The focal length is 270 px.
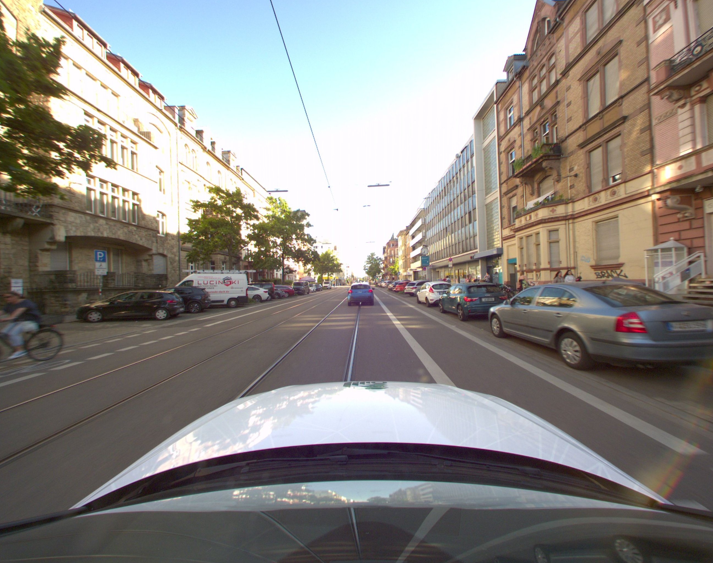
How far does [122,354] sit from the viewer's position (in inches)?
253

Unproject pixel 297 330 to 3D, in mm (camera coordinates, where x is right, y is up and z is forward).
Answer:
(-1870, -1554, 8587)

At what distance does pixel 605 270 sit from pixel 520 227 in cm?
610

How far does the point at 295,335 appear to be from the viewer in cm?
776

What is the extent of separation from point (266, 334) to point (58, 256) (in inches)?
664

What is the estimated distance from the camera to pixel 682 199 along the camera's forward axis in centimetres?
961

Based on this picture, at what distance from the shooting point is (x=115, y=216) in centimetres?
2084

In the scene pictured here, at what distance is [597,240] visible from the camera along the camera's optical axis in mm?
13890

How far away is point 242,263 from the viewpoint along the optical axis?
1524 inches

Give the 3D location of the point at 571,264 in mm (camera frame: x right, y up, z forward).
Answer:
(12551, 982, 15336)

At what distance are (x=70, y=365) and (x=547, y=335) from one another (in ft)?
32.2

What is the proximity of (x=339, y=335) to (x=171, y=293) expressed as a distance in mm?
10752

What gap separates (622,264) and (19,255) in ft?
98.0

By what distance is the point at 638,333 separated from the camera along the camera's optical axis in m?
3.67

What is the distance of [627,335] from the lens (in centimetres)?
374

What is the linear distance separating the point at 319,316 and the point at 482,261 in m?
22.4

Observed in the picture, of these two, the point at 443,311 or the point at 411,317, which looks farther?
the point at 443,311

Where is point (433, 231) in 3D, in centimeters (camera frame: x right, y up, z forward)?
(1364, 881, 4712)

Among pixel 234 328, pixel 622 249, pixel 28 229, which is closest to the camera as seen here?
pixel 234 328

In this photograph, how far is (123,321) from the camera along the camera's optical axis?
12606 millimetres

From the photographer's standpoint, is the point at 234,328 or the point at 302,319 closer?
the point at 234,328

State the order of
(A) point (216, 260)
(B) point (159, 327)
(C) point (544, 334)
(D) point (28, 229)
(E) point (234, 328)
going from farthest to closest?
(A) point (216, 260)
(D) point (28, 229)
(B) point (159, 327)
(E) point (234, 328)
(C) point (544, 334)

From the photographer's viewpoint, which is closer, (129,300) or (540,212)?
(129,300)
